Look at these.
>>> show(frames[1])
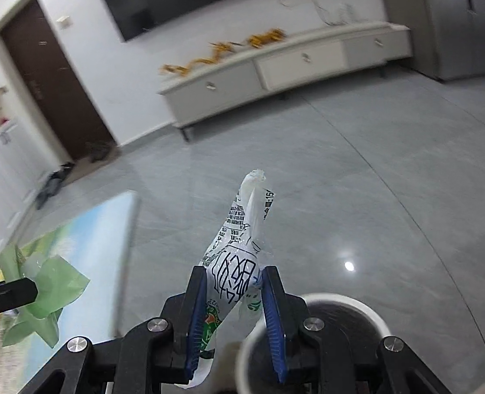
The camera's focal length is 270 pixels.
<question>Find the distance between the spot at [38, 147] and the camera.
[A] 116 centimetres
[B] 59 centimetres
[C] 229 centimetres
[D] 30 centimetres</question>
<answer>[C]</answer>
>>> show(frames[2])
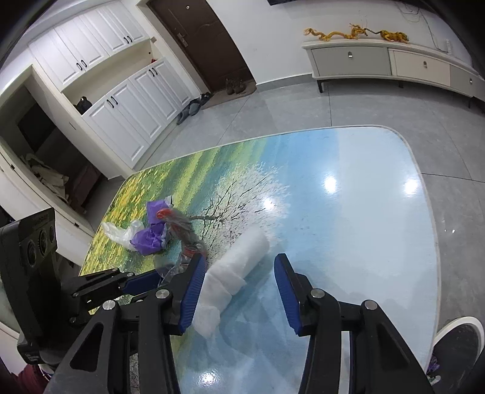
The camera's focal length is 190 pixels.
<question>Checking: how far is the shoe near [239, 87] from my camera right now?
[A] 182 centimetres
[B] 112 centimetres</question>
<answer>[A]</answer>
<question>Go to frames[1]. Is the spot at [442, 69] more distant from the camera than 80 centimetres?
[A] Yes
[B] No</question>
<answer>[A]</answer>
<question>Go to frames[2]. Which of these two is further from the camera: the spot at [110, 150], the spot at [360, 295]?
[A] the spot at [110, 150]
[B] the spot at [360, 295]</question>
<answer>[A]</answer>
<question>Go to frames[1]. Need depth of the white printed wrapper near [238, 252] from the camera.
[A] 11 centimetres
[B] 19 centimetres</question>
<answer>[A]</answer>
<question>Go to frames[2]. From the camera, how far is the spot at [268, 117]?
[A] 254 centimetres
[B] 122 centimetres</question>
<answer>[B]</answer>
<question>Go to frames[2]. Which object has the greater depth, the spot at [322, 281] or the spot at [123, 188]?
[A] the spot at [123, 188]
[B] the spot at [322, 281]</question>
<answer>[A]</answer>
